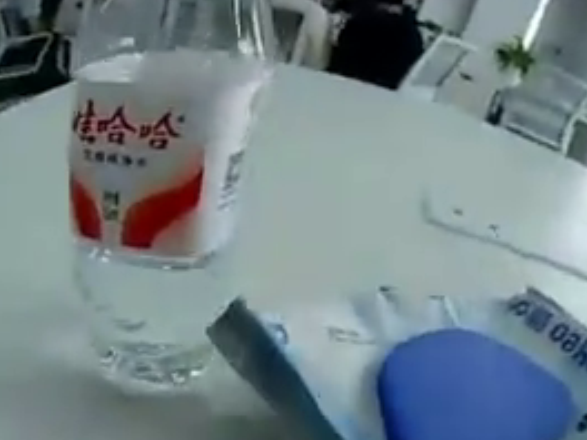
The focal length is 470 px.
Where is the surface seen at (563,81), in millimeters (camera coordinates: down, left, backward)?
(-1051, -1705, -2709)

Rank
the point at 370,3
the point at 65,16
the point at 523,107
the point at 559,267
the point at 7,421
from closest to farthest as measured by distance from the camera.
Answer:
the point at 7,421 → the point at 559,267 → the point at 370,3 → the point at 65,16 → the point at 523,107

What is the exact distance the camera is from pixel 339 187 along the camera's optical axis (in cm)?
37.3

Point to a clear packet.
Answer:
(463,423)

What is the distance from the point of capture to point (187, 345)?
16.0 cm

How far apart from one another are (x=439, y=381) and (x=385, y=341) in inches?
1.26

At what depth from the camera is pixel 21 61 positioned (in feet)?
7.41

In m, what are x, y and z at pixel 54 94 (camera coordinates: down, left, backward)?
(-0.170, 0.287, -0.508)

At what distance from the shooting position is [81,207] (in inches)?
5.06

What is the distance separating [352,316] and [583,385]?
12.0cm

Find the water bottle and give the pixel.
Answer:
[163,145]

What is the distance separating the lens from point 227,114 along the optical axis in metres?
0.12

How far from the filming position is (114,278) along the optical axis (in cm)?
13.7

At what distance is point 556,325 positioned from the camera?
0.729 feet

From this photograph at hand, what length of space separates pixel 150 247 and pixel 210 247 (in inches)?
0.72

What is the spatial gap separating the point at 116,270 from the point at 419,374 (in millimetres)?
119

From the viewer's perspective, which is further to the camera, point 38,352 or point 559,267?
point 559,267

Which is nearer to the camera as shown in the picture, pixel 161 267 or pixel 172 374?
pixel 161 267

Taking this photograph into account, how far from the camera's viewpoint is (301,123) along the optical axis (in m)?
0.52
